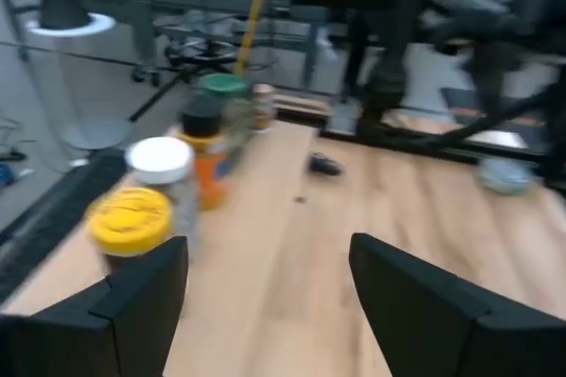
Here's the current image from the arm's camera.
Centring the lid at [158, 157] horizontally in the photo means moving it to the right.
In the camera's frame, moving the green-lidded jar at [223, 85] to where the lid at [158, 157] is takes 4.4 cm left, 8.7 cm down and 10.4 cm back.
